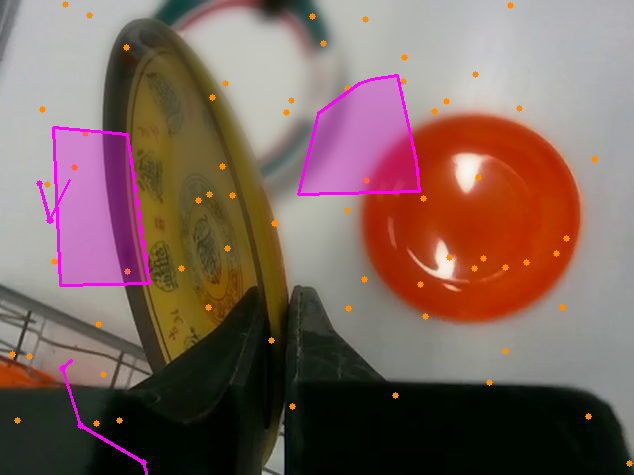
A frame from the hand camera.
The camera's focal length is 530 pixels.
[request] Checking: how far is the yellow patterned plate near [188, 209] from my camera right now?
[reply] 7.5 inches.
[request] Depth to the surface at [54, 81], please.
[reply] 20.6 inches.
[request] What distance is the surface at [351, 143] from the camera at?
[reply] 16.9 inches.
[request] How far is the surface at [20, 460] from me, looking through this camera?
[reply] 1.2 inches.
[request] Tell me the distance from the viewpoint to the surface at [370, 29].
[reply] 17.2 inches.
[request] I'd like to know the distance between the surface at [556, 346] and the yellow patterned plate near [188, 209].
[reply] 11.4 inches.
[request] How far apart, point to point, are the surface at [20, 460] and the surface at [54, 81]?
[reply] 22.7 inches.
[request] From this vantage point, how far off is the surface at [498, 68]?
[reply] 16.0 inches.
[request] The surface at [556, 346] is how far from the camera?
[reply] 14.6 inches.
